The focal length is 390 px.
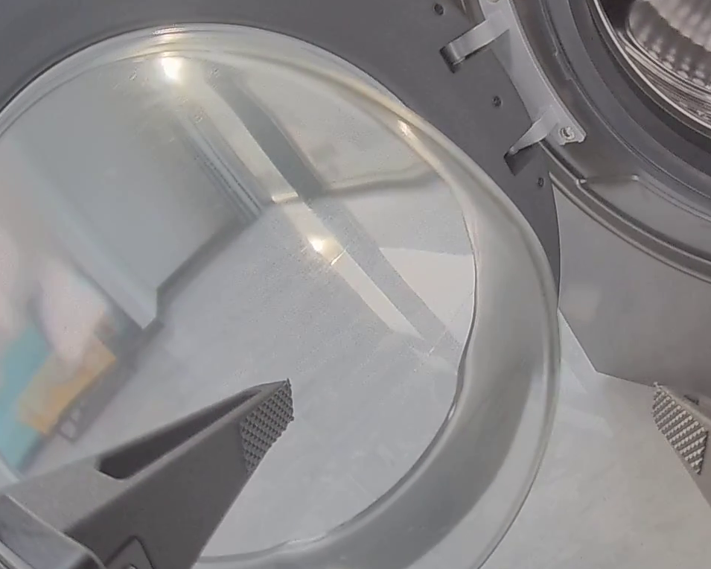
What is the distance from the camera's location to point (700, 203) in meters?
0.187

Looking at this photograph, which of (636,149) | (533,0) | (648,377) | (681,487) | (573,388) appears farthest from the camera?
(573,388)

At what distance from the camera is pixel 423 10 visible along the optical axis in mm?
178

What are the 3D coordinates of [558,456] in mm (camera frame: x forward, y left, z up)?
(470, -256, -246)

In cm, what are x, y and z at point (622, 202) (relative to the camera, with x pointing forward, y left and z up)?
(24.1, -19.8, 5.5)

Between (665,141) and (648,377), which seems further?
(648,377)

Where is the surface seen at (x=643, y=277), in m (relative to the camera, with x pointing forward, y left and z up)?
(0.276, -0.243, -0.004)

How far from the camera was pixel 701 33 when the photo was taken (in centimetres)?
26.3

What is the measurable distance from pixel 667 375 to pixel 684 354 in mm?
70

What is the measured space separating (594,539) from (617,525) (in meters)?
0.031

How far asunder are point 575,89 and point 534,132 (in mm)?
40

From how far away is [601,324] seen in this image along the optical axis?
1.251 ft

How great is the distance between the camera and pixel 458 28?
18.7 cm

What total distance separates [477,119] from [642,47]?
358 mm

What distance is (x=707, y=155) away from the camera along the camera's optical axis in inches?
7.07

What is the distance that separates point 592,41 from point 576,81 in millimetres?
28

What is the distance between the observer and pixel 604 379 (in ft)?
1.597

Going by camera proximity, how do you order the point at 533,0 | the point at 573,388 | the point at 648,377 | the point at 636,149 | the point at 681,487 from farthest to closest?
the point at 573,388 > the point at 648,377 > the point at 681,487 > the point at 636,149 > the point at 533,0

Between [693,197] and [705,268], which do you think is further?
[705,268]

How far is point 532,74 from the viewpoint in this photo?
0.211m

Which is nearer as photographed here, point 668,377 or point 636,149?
point 636,149

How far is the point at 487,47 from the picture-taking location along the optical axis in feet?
0.642

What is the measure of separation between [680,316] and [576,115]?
0.220 metres
